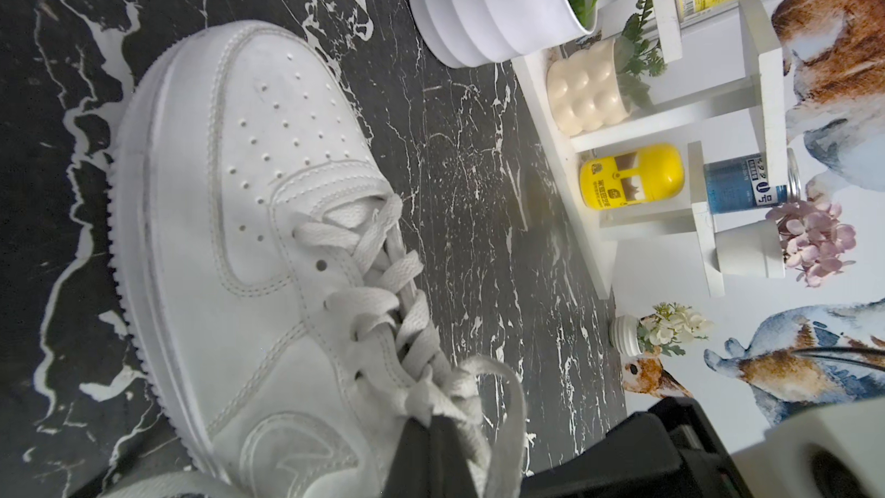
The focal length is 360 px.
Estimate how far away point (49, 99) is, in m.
0.128
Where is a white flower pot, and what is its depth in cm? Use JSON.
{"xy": [484, 19], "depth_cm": 26.1}
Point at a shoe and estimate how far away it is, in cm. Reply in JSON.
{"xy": [286, 333], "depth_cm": 12.3}
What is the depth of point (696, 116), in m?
0.438
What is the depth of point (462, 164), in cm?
32.9
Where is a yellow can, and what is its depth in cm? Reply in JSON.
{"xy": [643, 175], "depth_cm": 47.9}
